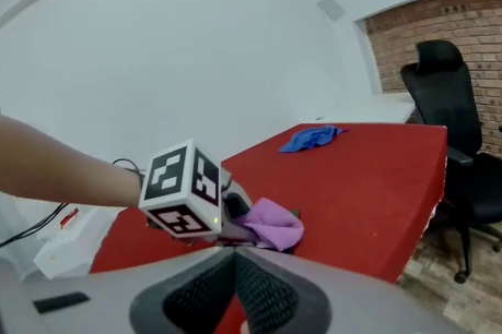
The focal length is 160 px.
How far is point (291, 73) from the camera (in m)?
0.96
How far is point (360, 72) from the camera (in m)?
1.09
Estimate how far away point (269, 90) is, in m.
0.92
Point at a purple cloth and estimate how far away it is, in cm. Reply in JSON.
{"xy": [271, 225], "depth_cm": 25.8}
